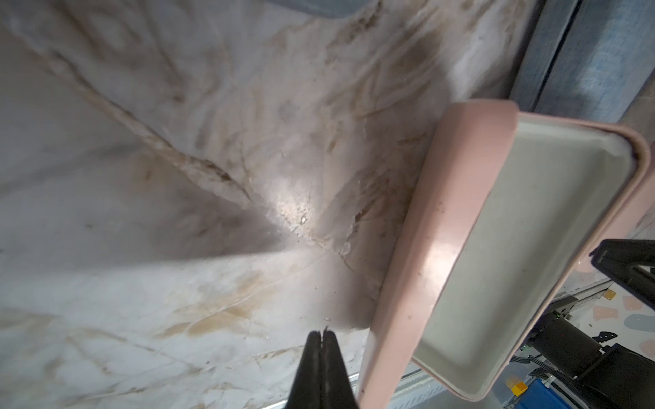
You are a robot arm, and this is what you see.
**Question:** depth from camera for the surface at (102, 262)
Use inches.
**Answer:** 3.5

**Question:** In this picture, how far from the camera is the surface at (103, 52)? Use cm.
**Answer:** 6.4

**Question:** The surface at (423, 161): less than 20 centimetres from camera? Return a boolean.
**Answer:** True

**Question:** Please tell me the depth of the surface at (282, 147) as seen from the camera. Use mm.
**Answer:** 95

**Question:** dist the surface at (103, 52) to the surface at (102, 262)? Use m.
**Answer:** 0.069

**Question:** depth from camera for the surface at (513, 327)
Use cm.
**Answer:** 12.1

